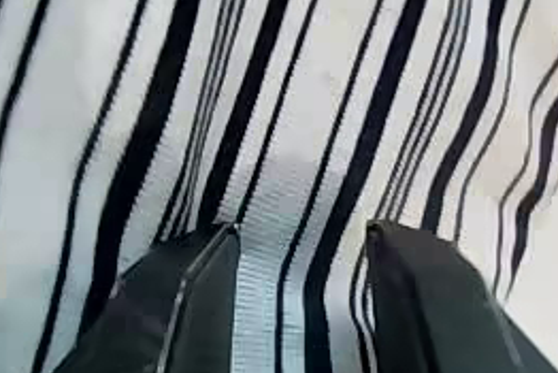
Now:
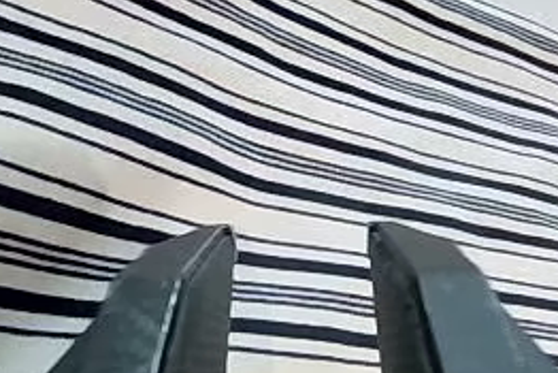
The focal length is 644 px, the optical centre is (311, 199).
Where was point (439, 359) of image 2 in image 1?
on the gripper
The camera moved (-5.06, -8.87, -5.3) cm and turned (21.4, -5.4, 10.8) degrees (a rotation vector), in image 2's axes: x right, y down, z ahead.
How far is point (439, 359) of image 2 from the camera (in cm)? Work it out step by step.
In image 1: it moves with the camera, so can't triangulate
Depth: about 6.5 cm
